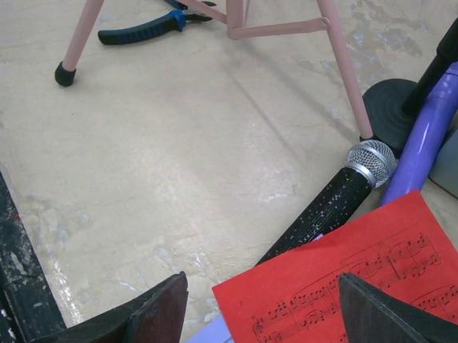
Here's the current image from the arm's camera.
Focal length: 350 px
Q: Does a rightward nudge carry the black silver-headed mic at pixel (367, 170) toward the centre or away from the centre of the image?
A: away from the centre
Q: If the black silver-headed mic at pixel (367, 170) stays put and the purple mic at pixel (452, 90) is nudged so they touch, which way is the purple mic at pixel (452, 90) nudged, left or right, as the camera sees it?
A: left
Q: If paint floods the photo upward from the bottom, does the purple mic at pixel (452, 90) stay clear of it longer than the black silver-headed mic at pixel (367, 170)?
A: yes
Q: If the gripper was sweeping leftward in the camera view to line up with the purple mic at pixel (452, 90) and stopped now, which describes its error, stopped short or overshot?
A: overshot
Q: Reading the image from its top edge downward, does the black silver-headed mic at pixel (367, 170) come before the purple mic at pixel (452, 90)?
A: no
